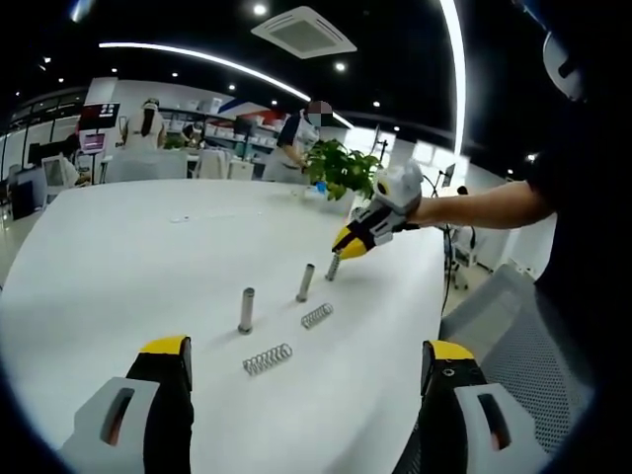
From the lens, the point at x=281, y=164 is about 152 cm away.
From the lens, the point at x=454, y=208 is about 31 cm away.
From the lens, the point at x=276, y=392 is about 15 cm away.
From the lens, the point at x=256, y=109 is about 440 cm away.
